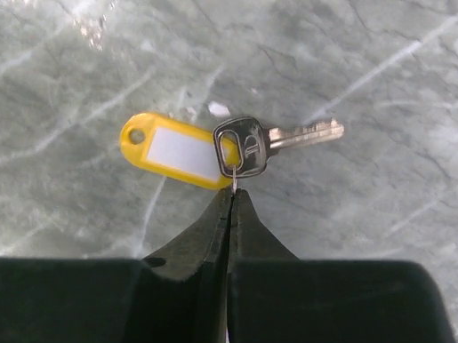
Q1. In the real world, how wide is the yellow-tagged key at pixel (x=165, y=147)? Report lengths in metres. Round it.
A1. Roughly 0.02 metres.

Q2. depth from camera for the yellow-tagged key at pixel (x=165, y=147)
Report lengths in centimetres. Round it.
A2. Roughly 14 centimetres.

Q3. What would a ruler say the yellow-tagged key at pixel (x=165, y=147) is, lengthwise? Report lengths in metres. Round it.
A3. Roughly 0.04 metres.

